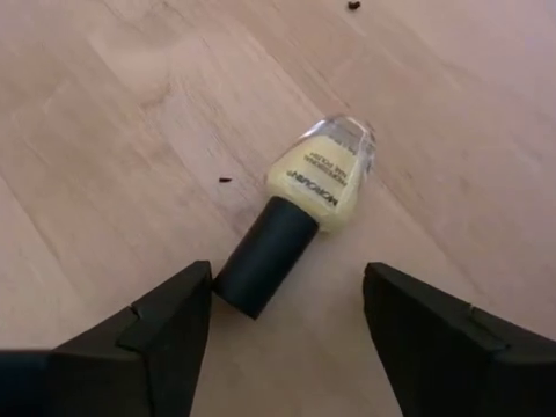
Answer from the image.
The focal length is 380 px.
Measured from the camera, the farther of the spot at pixel (280, 81) and the pale yellow nail polish bottle located at (307, 197) is the spot at pixel (280, 81).
Measured from the camera, the farther of the spot at pixel (372, 67) and the spot at pixel (13, 198) is the spot at pixel (372, 67).
Going straight from the pale yellow nail polish bottle located at (307, 197) to the spot at pixel (372, 67) covers 5.7 centimeters.
The vector from the spot at pixel (280, 81) to the spot at pixel (538, 227) has a length of 9.2 centimeters.
